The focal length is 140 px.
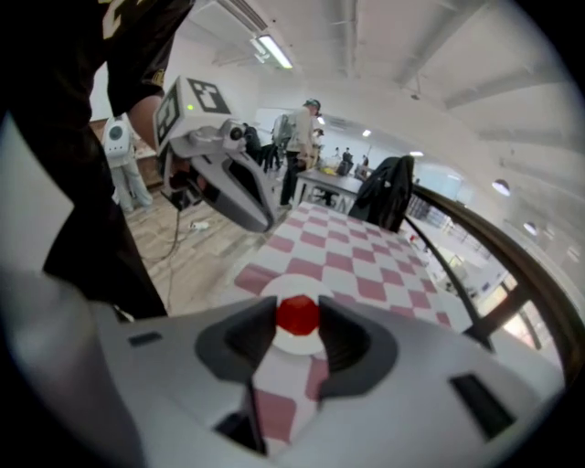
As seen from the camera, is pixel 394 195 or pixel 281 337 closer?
pixel 281 337

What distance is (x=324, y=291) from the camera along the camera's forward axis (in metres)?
0.277

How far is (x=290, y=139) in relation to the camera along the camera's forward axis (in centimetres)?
162.8

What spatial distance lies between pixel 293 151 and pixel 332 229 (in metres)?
1.536

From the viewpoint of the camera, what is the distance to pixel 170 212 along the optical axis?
1.532 m

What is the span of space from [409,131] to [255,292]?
4.886 meters

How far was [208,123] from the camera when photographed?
11.4 centimetres

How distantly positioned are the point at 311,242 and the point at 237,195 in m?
0.320

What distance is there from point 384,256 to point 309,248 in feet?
0.931

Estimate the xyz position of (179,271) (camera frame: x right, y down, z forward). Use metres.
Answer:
(-1.005, 0.347, 0.947)

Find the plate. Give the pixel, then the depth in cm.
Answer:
(273, 291), 24.8 cm

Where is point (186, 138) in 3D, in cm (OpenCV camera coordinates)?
(-11.1, -9.4, 10.1)

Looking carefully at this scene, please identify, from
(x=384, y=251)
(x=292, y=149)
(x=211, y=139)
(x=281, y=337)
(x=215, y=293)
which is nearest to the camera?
(x=211, y=139)

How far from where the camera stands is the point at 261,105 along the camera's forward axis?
3504mm

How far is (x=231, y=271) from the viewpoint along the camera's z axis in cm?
111.3

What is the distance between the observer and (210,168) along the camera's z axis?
0.393ft

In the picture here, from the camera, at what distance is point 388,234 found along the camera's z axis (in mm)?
604

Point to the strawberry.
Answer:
(297, 314)

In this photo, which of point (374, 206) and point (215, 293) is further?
point (215, 293)
